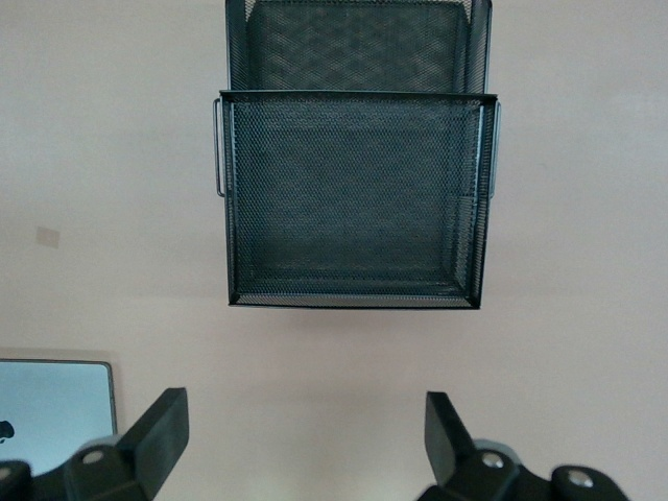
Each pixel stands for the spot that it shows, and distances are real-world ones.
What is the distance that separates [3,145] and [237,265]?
378mm

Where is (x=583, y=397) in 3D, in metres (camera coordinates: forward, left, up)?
(0.578, -0.357, -0.210)

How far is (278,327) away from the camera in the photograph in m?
0.559

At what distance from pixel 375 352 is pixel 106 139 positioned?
45.3 cm

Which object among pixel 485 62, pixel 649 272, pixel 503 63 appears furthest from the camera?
pixel 649 272

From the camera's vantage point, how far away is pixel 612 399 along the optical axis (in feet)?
1.898

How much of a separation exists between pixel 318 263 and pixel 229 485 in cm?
37.3

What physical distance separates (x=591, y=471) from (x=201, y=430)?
59.6 centimetres

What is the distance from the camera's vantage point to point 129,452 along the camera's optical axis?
0.113 metres

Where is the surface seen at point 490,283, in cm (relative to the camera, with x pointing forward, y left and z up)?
(54.7, -20.8, -4.2)

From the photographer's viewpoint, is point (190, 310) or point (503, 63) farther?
point (190, 310)

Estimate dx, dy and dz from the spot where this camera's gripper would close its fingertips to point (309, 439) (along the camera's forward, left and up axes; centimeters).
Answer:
(42.7, 2.9, -21.6)

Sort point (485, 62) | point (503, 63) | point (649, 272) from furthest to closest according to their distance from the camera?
1. point (649, 272)
2. point (503, 63)
3. point (485, 62)

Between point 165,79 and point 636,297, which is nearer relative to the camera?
point 165,79

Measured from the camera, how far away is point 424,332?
56.0cm

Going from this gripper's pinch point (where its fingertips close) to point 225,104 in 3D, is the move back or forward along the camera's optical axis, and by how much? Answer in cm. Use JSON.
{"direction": "forward", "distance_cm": 20.5}

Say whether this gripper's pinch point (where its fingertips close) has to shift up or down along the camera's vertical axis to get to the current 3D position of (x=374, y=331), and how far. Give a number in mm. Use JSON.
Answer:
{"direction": "down", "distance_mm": 50}

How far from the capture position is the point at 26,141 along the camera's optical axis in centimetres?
51.4

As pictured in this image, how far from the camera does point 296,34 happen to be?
1.600ft

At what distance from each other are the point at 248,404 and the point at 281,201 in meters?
0.296

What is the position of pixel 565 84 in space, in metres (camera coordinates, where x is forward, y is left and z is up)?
(0.499, -0.285, 0.210)

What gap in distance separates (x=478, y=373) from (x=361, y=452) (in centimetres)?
20.8

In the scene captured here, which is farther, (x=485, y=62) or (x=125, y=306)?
(x=125, y=306)

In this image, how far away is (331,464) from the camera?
0.599 metres

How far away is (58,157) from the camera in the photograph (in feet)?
1.697

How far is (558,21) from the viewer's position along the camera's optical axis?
0.485 metres

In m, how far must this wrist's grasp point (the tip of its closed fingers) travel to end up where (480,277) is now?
0.273
